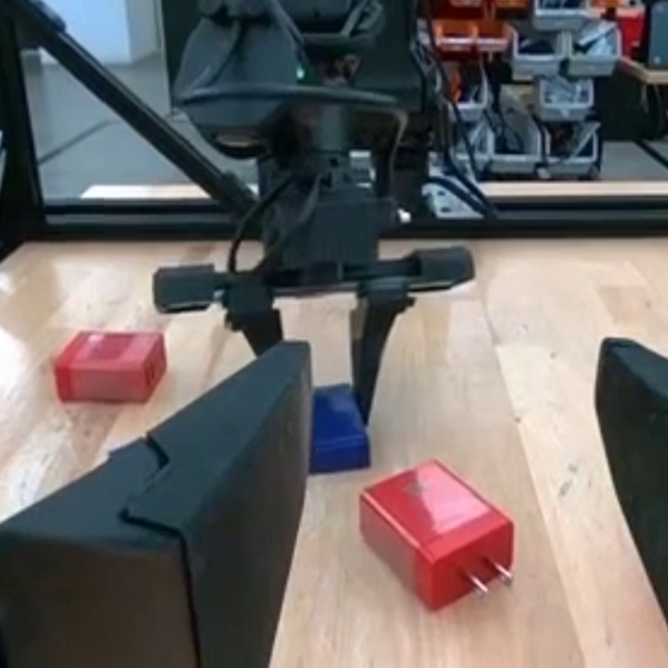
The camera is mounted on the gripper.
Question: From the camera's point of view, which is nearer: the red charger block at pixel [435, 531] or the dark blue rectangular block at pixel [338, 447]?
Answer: The red charger block

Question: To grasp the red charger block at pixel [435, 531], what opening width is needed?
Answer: 0.062 metres

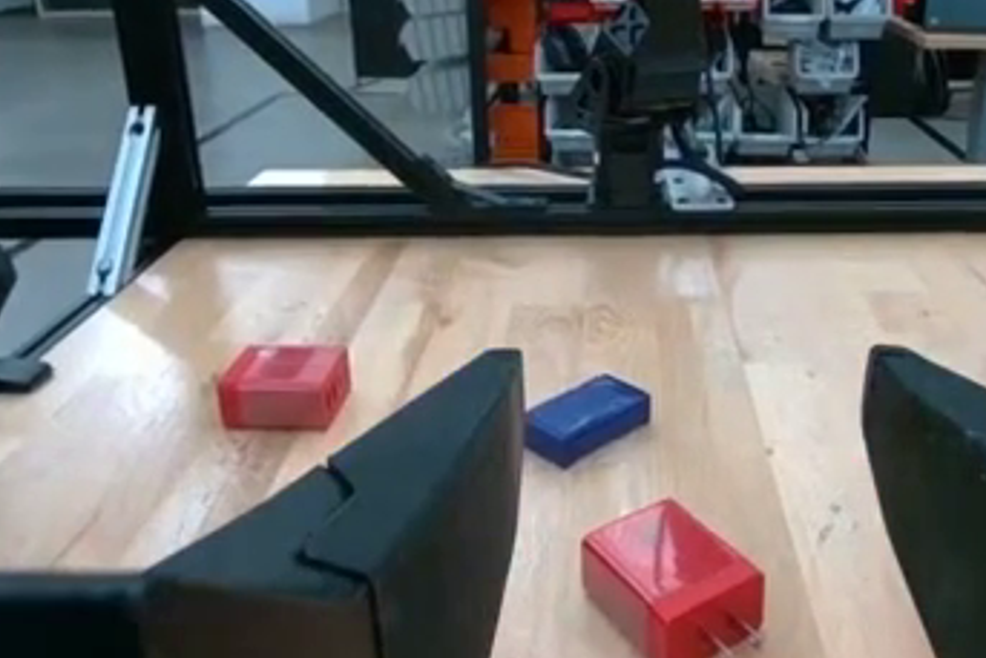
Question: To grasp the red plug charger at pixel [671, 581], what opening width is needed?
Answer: 0.062 metres

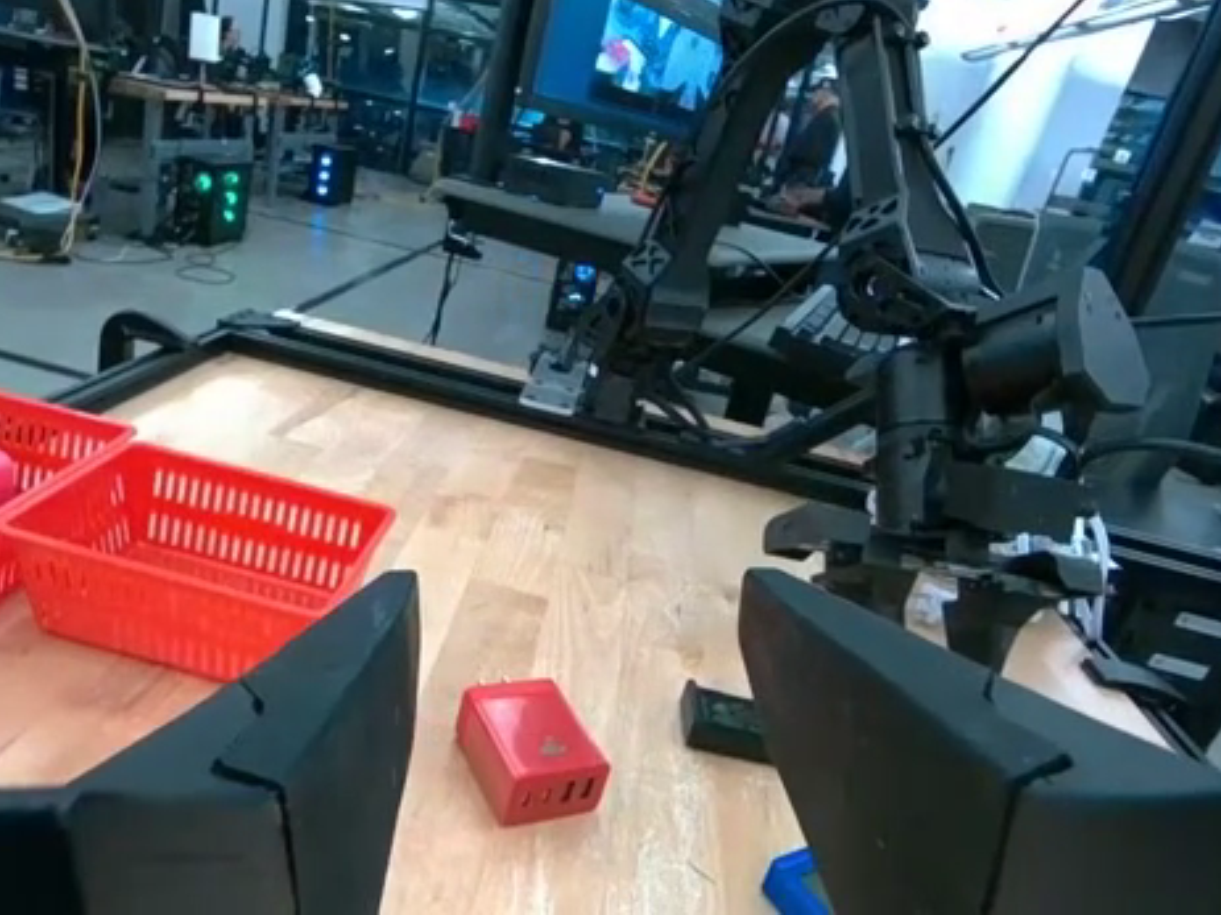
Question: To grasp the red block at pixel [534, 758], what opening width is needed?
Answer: 0.048 metres

